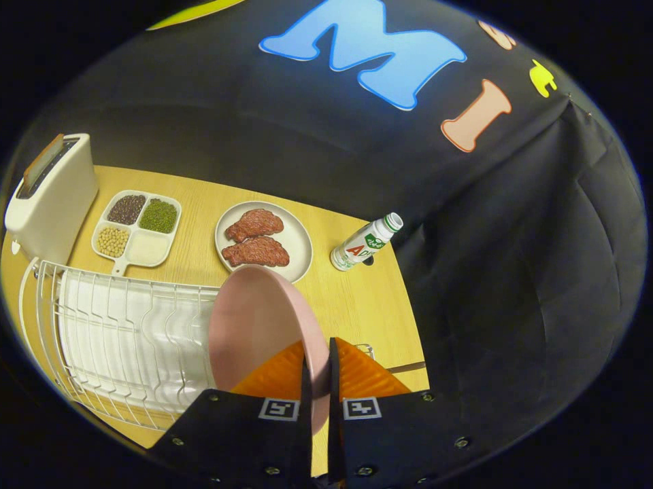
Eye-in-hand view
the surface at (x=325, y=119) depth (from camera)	0.381 meters
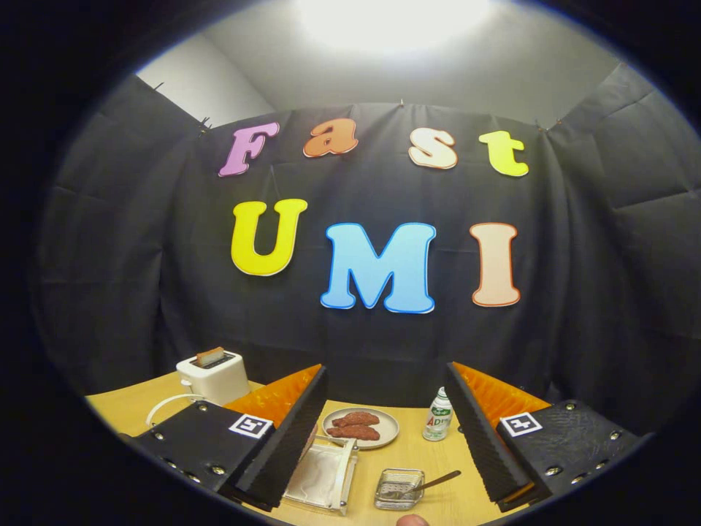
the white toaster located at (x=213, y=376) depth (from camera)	0.477 meters
